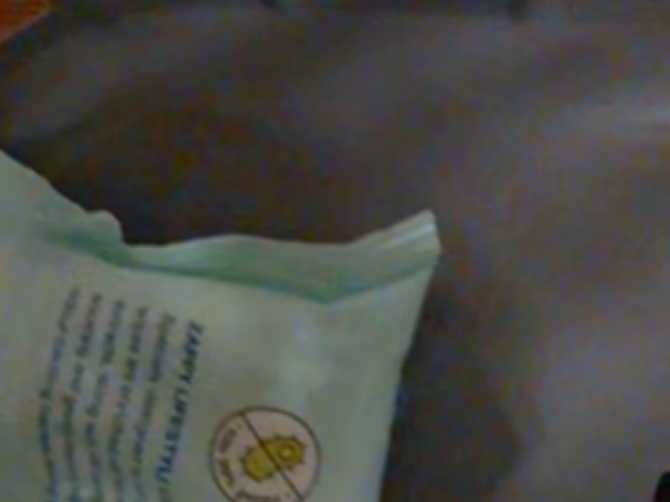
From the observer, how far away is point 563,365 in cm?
11.8

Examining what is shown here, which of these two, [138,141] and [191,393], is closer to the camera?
[191,393]

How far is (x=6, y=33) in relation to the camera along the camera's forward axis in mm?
125

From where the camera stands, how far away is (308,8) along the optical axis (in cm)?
12.4

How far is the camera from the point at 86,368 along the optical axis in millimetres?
100

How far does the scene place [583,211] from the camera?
0.392 ft

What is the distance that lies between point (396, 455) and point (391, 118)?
5.1cm

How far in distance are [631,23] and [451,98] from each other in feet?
0.09

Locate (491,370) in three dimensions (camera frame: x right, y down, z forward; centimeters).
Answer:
(2.2, 1.7, 11.9)

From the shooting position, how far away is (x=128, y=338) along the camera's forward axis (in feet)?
0.33

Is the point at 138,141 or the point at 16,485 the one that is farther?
the point at 138,141

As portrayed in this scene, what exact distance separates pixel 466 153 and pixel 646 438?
4.8 centimetres

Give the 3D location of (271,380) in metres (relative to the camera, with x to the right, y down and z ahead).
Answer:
(-0.008, 0.016, 0.100)

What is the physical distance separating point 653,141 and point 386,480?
6.3 cm

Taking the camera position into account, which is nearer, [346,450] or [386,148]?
[346,450]

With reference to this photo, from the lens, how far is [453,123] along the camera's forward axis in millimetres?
123

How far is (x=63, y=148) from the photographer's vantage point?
133 mm
